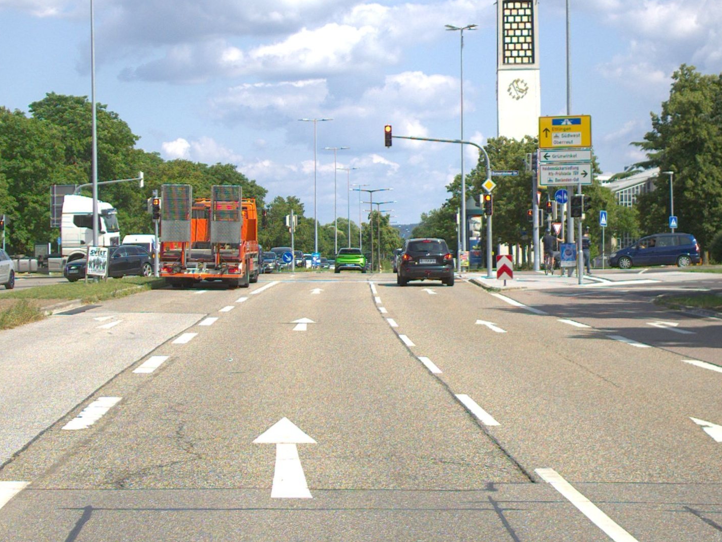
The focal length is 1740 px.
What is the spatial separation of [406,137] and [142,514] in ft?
191

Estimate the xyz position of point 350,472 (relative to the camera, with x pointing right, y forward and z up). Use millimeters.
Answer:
(-71, 11780, -1351)

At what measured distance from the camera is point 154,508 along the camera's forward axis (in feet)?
33.1

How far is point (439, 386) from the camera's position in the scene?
18.9 metres

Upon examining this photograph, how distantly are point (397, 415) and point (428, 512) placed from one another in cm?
572

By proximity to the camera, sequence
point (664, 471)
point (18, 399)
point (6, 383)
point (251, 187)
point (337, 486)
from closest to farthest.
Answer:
point (337, 486) → point (664, 471) → point (18, 399) → point (6, 383) → point (251, 187)

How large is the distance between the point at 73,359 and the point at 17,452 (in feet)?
32.0

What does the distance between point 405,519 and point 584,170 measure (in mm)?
55623

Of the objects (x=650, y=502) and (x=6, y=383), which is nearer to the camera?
(x=650, y=502)

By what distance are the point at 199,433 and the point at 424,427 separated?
1954 millimetres

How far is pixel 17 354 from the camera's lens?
2340 centimetres

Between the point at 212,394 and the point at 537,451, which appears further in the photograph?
the point at 212,394

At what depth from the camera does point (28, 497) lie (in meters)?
10.4

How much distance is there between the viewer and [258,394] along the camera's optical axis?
17.7 metres

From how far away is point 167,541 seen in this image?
8958 millimetres

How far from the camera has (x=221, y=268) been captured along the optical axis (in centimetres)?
5308

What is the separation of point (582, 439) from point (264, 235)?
4793 cm

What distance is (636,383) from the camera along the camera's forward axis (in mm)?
19888

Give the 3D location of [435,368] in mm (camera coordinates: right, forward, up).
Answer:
(909, 21439, -1194)

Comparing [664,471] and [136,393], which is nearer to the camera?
[664,471]

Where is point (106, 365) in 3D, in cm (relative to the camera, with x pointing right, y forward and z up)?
(-316, 2160, -117)

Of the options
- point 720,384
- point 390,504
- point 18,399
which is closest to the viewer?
point 390,504

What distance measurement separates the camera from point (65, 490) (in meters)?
10.9
